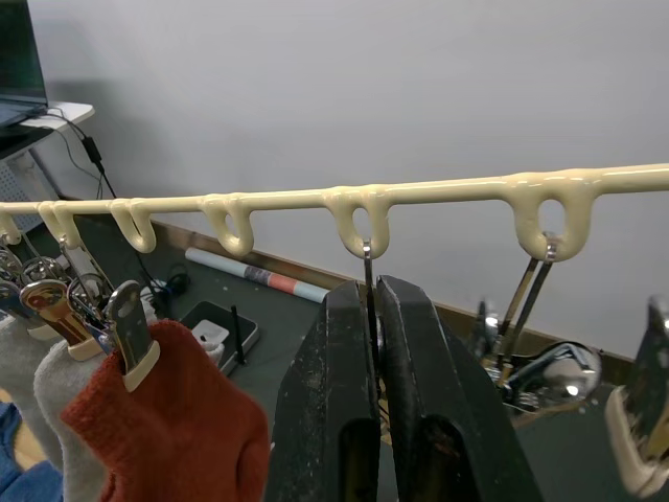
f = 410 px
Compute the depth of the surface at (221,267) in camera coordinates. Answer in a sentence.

The depth is 1330 millimetres.

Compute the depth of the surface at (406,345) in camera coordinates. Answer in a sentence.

The depth is 71 millimetres.

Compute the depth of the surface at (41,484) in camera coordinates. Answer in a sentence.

The depth is 283 millimetres.

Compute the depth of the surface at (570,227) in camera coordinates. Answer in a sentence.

The depth is 103 millimetres.

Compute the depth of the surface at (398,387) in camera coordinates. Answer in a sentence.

The depth is 68 millimetres.

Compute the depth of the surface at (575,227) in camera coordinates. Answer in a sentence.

The depth is 102 millimetres.

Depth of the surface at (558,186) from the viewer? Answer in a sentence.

I'd say 98 millimetres.

